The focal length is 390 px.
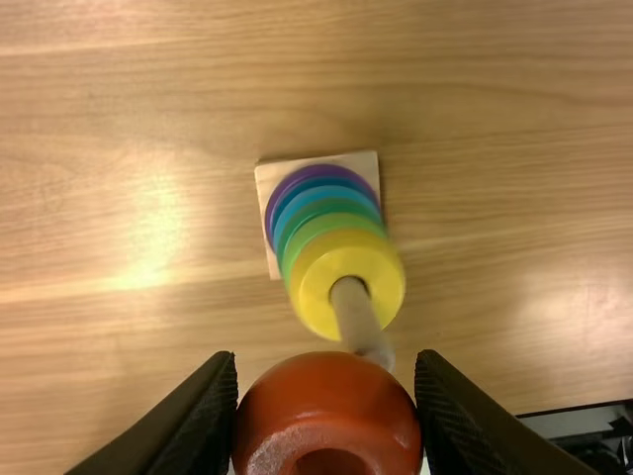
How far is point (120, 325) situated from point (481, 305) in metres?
0.297

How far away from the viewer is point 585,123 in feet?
0.955

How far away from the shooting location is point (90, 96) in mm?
251

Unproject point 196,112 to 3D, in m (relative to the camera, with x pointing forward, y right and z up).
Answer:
(0.261, -0.083, 0.083)

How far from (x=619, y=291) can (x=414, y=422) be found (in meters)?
0.378

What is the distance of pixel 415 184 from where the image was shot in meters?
0.292

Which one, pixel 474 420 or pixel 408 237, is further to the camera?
pixel 408 237

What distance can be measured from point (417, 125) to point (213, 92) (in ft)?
0.474

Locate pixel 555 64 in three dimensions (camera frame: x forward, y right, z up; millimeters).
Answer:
(276, 170, 123)

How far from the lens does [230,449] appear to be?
6.1 cm

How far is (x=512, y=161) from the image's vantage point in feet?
0.966

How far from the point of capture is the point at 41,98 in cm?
24.8

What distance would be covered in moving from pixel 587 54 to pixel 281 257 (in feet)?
0.878

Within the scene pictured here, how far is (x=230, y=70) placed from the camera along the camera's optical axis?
255mm

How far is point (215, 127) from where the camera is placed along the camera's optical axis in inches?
10.43

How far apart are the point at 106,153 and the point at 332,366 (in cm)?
24.9

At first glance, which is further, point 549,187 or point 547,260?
point 547,260

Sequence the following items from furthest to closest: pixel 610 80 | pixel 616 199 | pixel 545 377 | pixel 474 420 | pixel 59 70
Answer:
1. pixel 545 377
2. pixel 616 199
3. pixel 610 80
4. pixel 59 70
5. pixel 474 420

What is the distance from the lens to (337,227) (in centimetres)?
16.5

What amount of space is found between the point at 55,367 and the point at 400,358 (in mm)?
284

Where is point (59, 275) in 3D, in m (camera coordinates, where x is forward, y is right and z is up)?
(0.285, -0.193, -0.030)

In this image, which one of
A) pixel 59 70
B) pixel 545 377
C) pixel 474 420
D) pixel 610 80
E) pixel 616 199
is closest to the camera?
pixel 474 420
